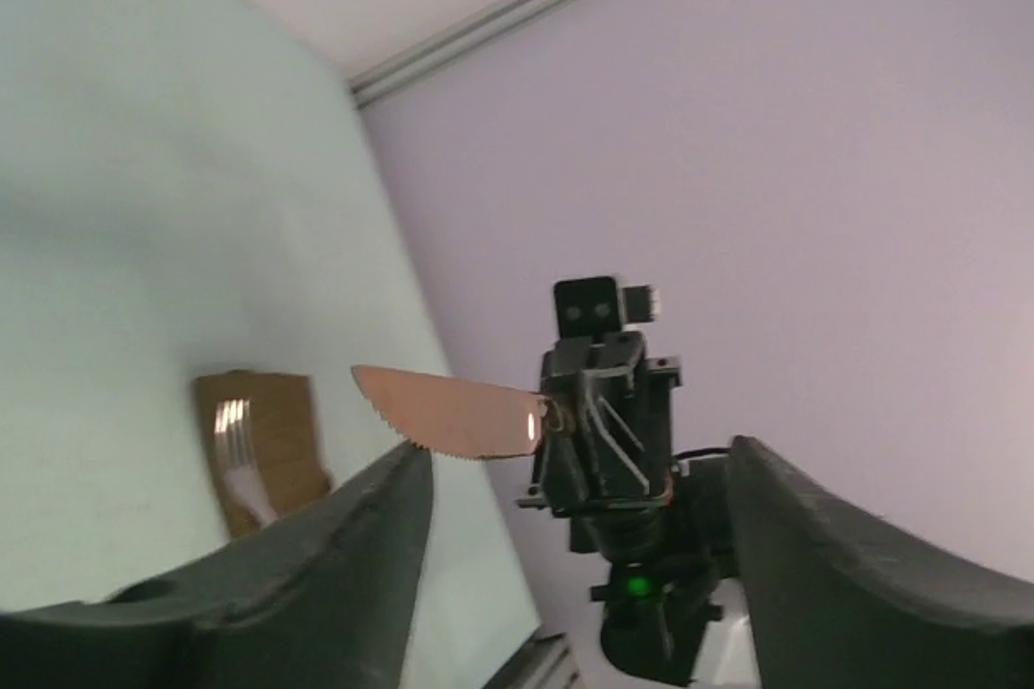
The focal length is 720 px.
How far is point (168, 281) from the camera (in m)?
0.471
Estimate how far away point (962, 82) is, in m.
0.777
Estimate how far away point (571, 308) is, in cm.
43.9
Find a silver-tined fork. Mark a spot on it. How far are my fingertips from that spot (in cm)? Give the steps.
Where the fingertips would meet: at (585, 453), depth ≈ 14.9 cm
Silver-tined fork: at (236, 464), depth ≈ 45.4 cm
Ahead = object depth − fingertip depth = 45.4 − 14.9 = 30.5 cm
Right of the fingertips ≈ -22.4 cm
Down from the fingertips ≈ 4.4 cm
Distance = √(ahead² + right² + down²) = √(30.5² + (-22.4)² + 4.4²) = 38.1 cm
